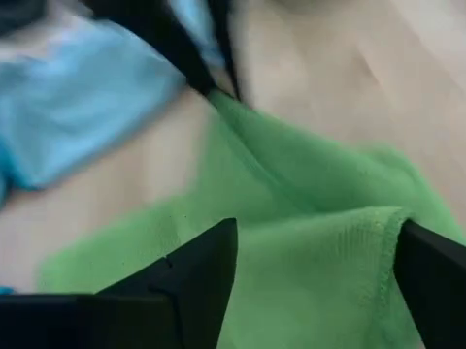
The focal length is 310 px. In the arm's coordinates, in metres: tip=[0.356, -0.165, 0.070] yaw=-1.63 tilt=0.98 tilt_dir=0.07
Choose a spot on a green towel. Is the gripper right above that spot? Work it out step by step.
Green towel: at (321, 198)
Where the gripper would land: (321, 268)
Offset right in the picture ≈ 0.002 m
Offset up in the picture ≈ 0.043 m
Picture right, in the arm's axes = (cos(yaw), sin(yaw)) = (cos(-1.63), sin(-1.63)) = (-0.059, -0.998)
Picture up, in the arm's axes = (-sin(yaw), cos(yaw)) = (0.998, -0.059)
Move = offset right × picture right + offset up × picture up = 0.002 × (-0.059, -0.998) + 0.043 × (0.998, -0.059) = (0.043, -0.005) m
New position = tip + move = (0.356, -0.165) + (0.043, -0.005) = (0.399, -0.170) m
Length of the move = √(0.043² + (-0.005)²) = 0.043 m
Lined up (within 0.02 m)? 0.043 ≥ 0.02, so no
